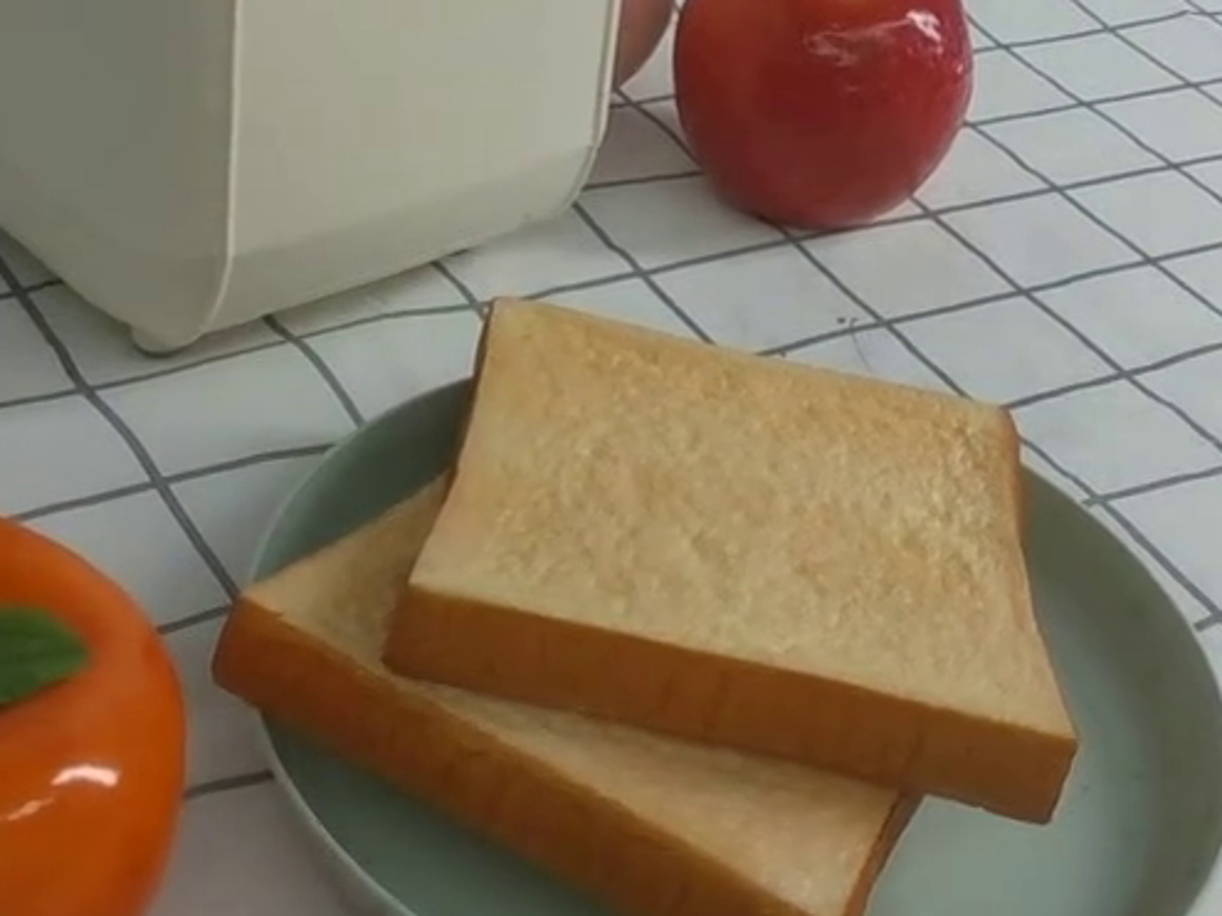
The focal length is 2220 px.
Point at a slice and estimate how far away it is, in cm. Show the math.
Position in the image: (727, 556)
Edge pixels: (449, 481), (1035, 618)
Apparent size = √((1035 - 449)² + (618 - 481)²) = 602 px
Physical size ≈ 10.8 cm
Distance = focal length × physical size / apparent size = 2220 × 10.8 / 602 = 39.8 cm
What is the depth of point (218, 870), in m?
0.368
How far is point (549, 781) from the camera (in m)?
0.362
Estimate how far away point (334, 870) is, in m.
0.358
